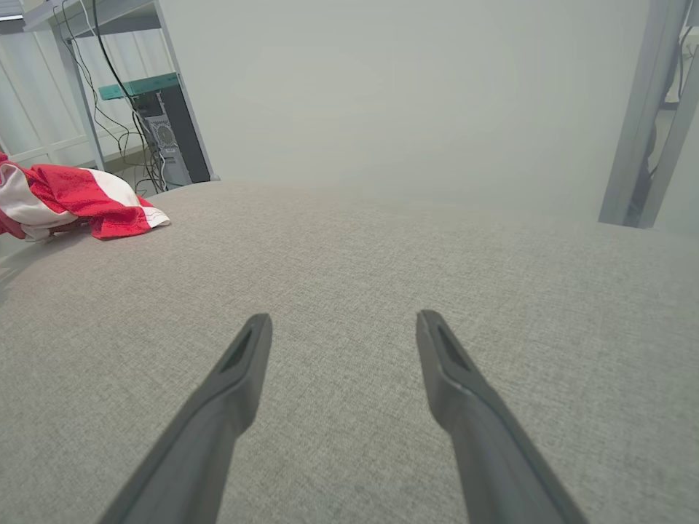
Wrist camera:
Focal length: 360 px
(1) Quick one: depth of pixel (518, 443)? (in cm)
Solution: ~6.7 cm.
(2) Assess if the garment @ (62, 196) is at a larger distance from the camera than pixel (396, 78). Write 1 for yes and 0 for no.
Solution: 0
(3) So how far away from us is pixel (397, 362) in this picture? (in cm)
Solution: ~17.4 cm.
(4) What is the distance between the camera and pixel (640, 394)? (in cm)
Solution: ~14.7 cm.
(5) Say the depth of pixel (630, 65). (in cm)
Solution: ~43.7 cm.
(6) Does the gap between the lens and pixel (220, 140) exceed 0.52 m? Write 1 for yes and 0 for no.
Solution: 1
